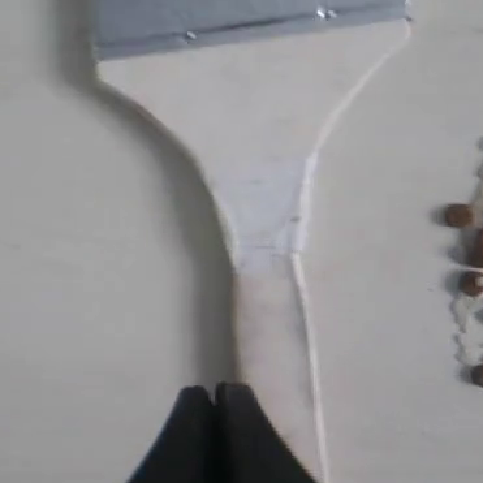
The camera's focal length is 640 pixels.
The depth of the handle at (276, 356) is 197 millimeters.
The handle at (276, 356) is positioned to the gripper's right.
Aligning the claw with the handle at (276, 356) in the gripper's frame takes 20 millimeters right and 24 millimeters down.
